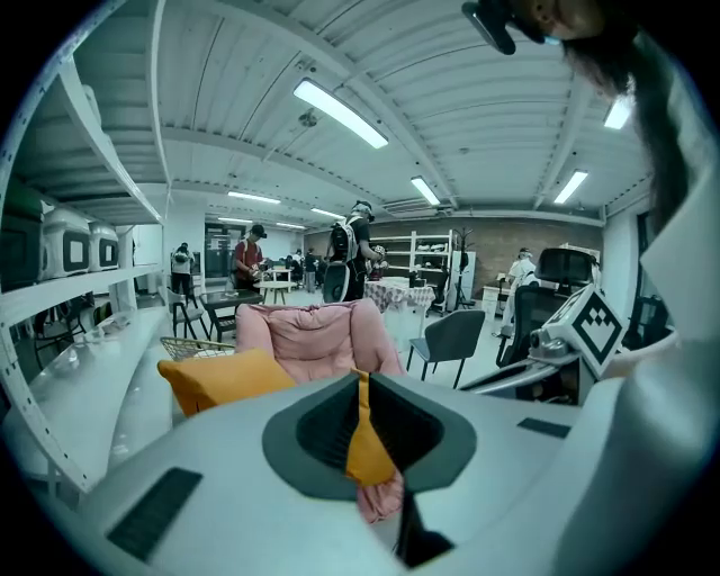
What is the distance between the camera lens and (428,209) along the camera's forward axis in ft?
12.900

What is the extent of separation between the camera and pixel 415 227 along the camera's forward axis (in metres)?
4.430

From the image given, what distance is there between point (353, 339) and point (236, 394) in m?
0.579

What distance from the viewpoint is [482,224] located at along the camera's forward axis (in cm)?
347.5

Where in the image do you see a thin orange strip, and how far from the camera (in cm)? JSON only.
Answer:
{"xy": [366, 440], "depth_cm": 38.0}

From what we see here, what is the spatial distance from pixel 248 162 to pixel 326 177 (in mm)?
1539

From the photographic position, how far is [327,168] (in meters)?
2.830

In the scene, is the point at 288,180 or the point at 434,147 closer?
the point at 434,147

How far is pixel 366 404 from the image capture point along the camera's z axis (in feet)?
1.440

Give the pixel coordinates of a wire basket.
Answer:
(197, 348)

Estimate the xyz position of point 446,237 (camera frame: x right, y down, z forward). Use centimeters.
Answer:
(202.6, -123.5, 366.6)

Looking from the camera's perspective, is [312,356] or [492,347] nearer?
[312,356]

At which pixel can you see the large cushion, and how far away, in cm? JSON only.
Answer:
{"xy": [226, 377], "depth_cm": 22.9}

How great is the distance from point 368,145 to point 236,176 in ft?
9.280

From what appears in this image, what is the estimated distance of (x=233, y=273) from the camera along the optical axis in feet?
6.636

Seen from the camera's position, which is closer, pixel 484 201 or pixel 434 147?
pixel 434 147

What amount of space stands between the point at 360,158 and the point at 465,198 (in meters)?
2.650

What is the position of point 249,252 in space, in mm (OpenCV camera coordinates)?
(-1495, -507, 2023)

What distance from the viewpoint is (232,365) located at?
279 mm

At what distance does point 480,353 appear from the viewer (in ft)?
6.378
